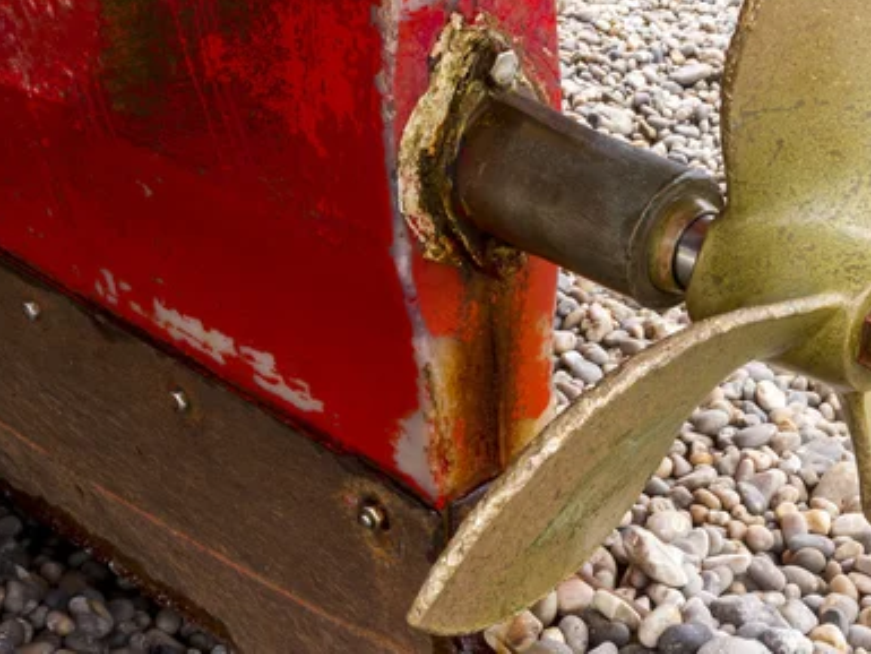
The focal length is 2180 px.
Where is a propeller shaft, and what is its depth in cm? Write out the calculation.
Pixel: (582, 198)
Edges: (462, 141), (695, 254)
Size in the image = √((695 − 462)² + (254 − 141)²) = 259 px
Physical size ≈ 10.9 cm
Distance from the camera = focal length × physical size / size in the image = 2180 × 10.9 / 259 = 91.7 cm
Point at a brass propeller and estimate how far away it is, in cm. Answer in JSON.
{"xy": [797, 209], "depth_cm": 88.6}
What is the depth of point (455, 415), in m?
0.985
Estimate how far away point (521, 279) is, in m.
1.001
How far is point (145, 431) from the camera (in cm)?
112.4
